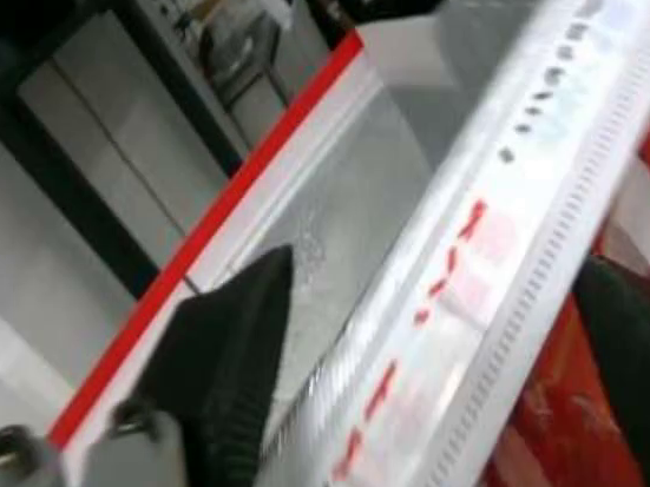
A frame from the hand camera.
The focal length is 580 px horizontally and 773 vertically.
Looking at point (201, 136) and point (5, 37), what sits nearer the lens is point (5, 37).
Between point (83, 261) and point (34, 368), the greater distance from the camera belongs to point (83, 261).
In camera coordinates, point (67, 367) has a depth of 86.0 centimetres.
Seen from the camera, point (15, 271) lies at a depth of 84.3 centimetres.
